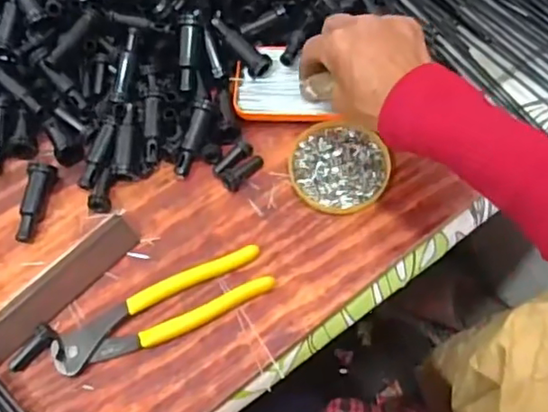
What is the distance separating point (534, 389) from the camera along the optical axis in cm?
65.6

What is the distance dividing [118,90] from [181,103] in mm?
61

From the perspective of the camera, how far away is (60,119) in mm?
530

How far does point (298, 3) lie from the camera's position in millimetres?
539

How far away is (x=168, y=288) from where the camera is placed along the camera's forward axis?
462mm

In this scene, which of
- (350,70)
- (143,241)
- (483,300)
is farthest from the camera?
(483,300)

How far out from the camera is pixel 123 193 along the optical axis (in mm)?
508

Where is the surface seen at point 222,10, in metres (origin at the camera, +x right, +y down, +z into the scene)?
(-0.049, -0.185, 0.561)

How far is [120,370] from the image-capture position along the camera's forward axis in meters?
0.44

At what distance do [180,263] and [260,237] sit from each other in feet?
0.22

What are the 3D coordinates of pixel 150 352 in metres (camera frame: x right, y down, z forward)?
(-0.091, 0.108, 0.444)

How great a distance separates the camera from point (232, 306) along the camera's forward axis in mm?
458

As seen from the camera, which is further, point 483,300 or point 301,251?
point 483,300

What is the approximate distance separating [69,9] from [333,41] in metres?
0.26

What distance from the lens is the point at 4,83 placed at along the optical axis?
533mm

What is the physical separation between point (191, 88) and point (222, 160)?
7.4 centimetres

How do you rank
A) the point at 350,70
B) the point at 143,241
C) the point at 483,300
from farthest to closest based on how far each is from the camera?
the point at 483,300
the point at 143,241
the point at 350,70

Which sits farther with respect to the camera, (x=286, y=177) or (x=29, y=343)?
(x=286, y=177)

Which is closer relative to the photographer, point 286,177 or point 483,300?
point 286,177

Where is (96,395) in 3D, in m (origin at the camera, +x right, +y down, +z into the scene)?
(-0.128, 0.137, 0.436)

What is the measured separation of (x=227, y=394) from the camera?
43.4cm

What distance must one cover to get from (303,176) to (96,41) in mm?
227

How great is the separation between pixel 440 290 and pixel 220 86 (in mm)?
774
